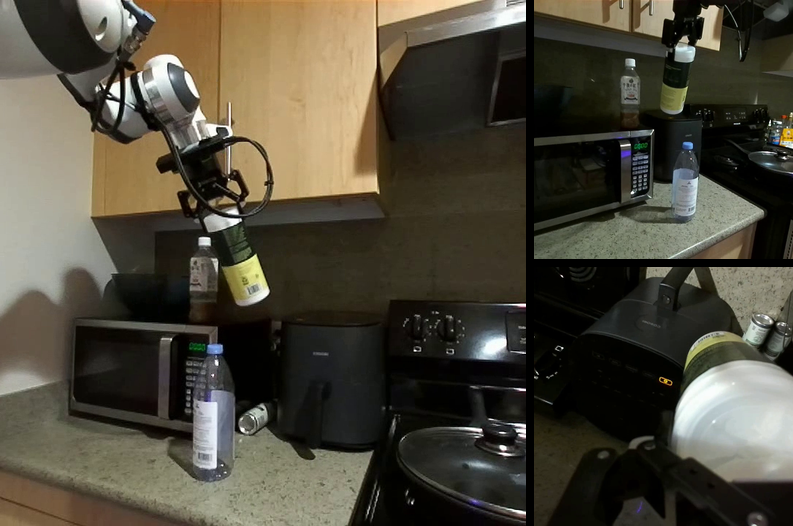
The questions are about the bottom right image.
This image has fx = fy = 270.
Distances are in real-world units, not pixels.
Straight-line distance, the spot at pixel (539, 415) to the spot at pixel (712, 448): 60 cm.
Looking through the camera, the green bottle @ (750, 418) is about 12 cm away.
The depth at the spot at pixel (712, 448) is 13 cm.
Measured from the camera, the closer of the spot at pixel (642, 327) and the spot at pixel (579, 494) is the spot at pixel (579, 494).
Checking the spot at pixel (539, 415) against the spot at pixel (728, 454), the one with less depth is the spot at pixel (728, 454).
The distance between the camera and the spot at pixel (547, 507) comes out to 52 cm.
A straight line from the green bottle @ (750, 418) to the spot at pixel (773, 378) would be 2 cm long.
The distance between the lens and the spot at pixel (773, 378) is 12 cm.
